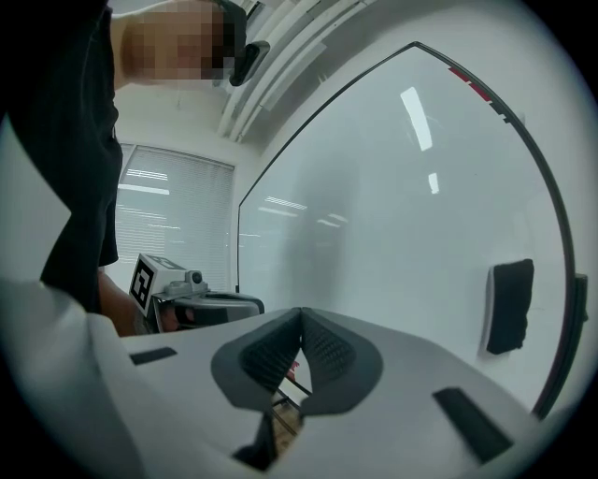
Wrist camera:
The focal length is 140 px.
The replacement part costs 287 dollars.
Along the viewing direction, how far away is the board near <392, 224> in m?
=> 0.213 m
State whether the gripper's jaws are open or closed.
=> The gripper's jaws look closed, with their tips meeting.
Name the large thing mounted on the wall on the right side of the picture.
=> It is a whiteboard with a dark frame.
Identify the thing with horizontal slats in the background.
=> It is a window blind.
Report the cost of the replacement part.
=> The replacement part costs 287 dollars.
